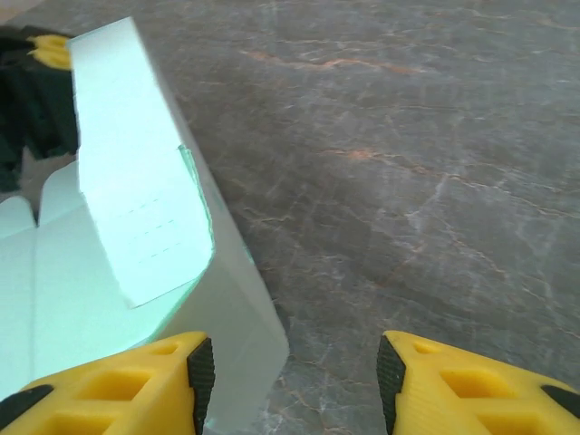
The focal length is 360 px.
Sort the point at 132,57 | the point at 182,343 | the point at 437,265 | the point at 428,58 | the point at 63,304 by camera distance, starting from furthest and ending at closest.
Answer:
the point at 428,58 → the point at 63,304 → the point at 437,265 → the point at 132,57 → the point at 182,343

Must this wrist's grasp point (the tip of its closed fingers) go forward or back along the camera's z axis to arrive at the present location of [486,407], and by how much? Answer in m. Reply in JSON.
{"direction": "back", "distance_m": 0.036}

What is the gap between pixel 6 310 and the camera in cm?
24.0

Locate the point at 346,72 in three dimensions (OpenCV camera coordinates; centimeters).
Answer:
(4.7, -12.7, 31.6)

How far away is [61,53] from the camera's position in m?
0.210

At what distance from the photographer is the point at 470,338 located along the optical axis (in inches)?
7.36

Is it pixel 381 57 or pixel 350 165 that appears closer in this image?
pixel 350 165

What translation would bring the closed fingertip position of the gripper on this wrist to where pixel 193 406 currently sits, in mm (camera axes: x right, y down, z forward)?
(-23, 8, -15)

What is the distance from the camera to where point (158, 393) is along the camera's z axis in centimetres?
6.1

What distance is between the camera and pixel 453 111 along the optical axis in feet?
0.889

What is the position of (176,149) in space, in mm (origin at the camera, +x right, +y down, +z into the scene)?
(-43, -23, 129)

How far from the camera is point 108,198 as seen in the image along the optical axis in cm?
12.2

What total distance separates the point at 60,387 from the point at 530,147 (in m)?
0.284

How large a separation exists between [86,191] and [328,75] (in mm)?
249

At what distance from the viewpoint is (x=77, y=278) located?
0.801 ft

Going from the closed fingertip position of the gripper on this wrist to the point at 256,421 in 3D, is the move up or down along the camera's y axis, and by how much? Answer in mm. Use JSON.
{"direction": "down", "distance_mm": 73}

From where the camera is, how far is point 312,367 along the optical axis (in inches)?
7.59

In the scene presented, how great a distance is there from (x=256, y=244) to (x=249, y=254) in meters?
0.011

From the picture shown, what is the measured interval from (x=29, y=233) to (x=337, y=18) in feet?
1.126

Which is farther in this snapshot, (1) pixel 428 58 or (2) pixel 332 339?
(1) pixel 428 58

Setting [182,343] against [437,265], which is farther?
[437,265]

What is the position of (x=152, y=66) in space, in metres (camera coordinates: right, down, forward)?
(-0.070, -0.073, 0.174)

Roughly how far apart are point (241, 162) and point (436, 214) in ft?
0.487

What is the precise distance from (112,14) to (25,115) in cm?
32.1

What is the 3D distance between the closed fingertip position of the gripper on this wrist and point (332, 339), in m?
0.113

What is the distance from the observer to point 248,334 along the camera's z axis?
5.67 inches

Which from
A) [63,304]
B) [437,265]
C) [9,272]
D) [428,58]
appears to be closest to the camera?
[437,265]
